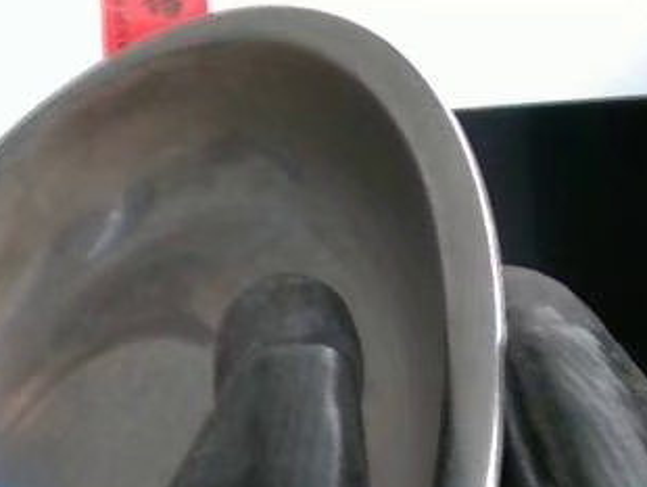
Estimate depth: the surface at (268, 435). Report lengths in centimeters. Approximately 6.3 cm.
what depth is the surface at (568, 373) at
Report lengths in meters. Approximately 0.070 m.
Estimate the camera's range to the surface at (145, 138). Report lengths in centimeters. Approximately 17.6 cm.
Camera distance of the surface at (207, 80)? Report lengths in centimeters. Approximately 15.8 cm.
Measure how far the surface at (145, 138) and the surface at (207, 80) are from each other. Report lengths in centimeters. Approximately 2.5 cm.
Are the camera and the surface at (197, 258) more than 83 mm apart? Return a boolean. True
